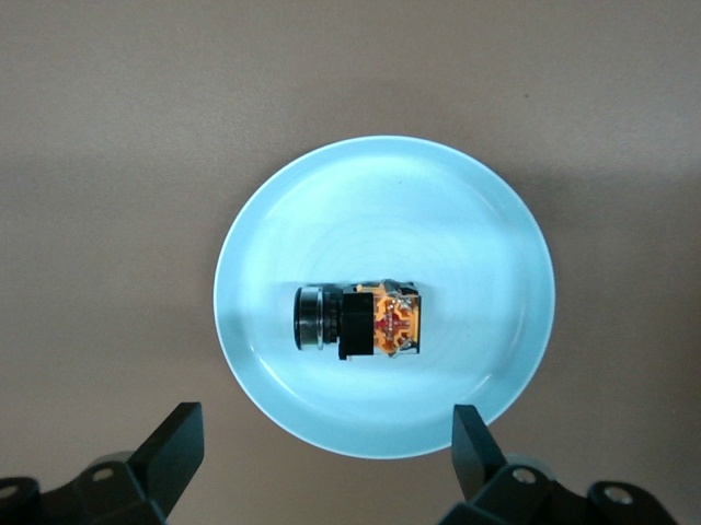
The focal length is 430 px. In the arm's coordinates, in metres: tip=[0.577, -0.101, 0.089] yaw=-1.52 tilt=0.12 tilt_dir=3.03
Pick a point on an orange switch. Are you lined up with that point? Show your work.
Orange switch: at (359, 321)
Where the gripper would land: (336, 359)
Error right in the picture ≈ 0.013 m
Error up in the picture ≈ 0.022 m
Picture right, in the arm's axes = (cos(yaw), sin(yaw)) = (cos(-1.52), sin(-1.52)) = (0.051, -0.999)
Picture up, in the arm's axes = (-sin(yaw), cos(yaw)) = (0.999, 0.051)
Move = error right · picture right + error up · picture up = 0.013 · (0.051, -0.999) + 0.022 · (0.999, 0.051) = (0.023, -0.012) m
New position = tip + move = (0.577, -0.101) + (0.023, -0.012) = (0.600, -0.113) m
Distance to move = √(0.023² + (-0.012)²) = 0.026 m
Lined up (within 0.02 m)? 0.026 ≥ 0.02, so no
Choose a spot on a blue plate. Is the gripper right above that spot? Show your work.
Blue plate: at (482, 220)
Where the gripper would land: (336, 359)
Error right in the picture ≈ 0.081 m
Error up in the picture ≈ 0.072 m
Picture right, in the arm's axes = (cos(yaw), sin(yaw)) = (cos(-1.52), sin(-1.52)) = (0.051, -0.999)
Picture up, in the arm's axes = (-sin(yaw), cos(yaw)) = (0.999, 0.051)
Move = error right · picture right + error up · picture up = 0.081 · (0.051, -0.999) + 0.072 · (0.999, 0.051) = (0.076, -0.077) m
New position = tip + move = (0.577, -0.101) + (0.076, -0.077) = (0.653, -0.178) m
Distance to move = √(0.076² + (-0.077)²) = 0.108 m
Lined up (within 0.02 m)? 0.108 ≥ 0.02, so no
